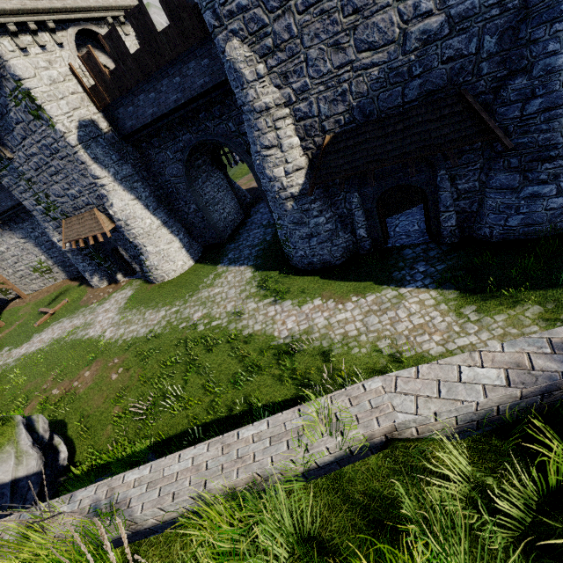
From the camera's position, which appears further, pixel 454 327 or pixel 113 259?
pixel 113 259

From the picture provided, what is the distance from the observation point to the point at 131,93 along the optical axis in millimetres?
14867

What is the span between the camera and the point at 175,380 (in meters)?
11.6

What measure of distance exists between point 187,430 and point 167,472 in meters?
7.14

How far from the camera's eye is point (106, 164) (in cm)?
1600

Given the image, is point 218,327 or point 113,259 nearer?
point 218,327

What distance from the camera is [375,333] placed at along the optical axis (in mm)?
9438

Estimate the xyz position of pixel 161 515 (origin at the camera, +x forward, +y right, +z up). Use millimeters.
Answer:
(3012, -1285, -2499)

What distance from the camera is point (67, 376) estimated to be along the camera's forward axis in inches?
596

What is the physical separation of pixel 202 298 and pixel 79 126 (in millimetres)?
11309

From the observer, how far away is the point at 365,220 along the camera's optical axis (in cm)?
1218

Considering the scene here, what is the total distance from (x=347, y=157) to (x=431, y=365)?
29.5 feet

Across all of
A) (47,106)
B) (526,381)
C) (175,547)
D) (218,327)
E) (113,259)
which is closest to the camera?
(526,381)

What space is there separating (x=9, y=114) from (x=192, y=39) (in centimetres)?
1120

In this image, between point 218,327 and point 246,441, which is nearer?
point 246,441

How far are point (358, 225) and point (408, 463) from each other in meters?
10.9

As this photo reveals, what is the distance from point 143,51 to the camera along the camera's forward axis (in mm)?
12938

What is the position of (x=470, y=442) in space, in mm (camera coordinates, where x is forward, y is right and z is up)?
(2582, 1731, -1481)

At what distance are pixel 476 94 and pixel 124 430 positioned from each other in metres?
16.3

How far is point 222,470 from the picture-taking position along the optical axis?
2.93 metres

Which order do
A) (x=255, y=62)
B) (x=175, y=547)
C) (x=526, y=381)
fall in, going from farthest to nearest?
(x=255, y=62) → (x=175, y=547) → (x=526, y=381)

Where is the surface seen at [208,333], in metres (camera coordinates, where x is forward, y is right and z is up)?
(13.06, -3.37, -2.43)

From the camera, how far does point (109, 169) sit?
16156mm
